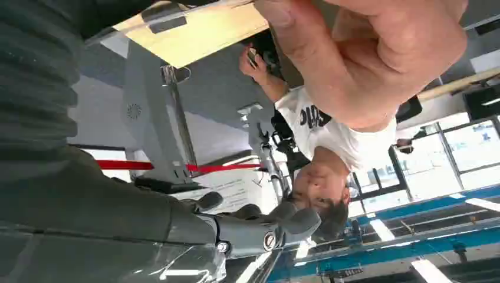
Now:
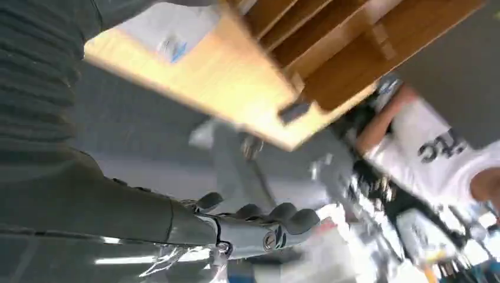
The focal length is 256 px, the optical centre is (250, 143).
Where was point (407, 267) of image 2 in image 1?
hidden
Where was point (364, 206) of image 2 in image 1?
[272, 156]
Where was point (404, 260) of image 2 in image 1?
hidden
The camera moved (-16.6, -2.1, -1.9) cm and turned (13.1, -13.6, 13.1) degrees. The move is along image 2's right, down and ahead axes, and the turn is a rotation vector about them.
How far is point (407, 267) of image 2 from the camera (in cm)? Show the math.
Same point in image 1: hidden, so can't triangulate
Estimated depth ≈ 210.9 cm
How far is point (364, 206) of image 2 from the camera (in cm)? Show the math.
Same point in image 1: (272, 156)
Lens distortion: small
Without the rotation = (272, 156) rotated by (-13.1, 13.6, -13.1) degrees = (347, 205)
Parallax in x = 347 - 364 = -17 px
Pixels from centre = 347 - 250 = 97 px
Depth = (focal length * move right - pixels from centre * move ahead) / parallax = (256 * (-16.6) - 97 * (-1.9)) / (-17) = (-4249.6 - (-184.3)) / (-17) = -4065.3 / (-17) = 239.1 cm
